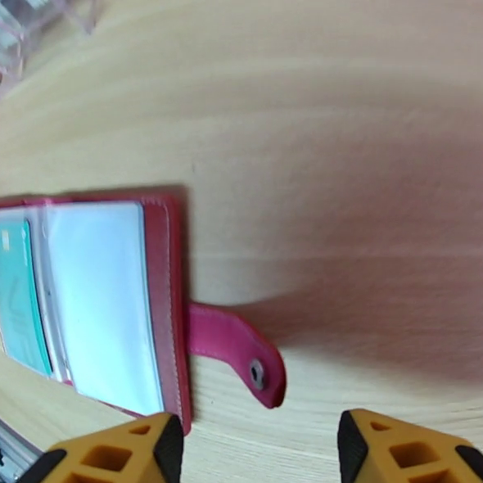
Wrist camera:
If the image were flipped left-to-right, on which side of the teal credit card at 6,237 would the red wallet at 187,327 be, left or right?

left

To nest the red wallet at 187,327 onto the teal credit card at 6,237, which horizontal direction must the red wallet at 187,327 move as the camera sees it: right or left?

left

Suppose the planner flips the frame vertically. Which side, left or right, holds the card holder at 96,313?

left

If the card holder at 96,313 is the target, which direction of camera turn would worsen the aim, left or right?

right

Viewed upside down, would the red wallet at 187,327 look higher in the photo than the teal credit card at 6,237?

yes

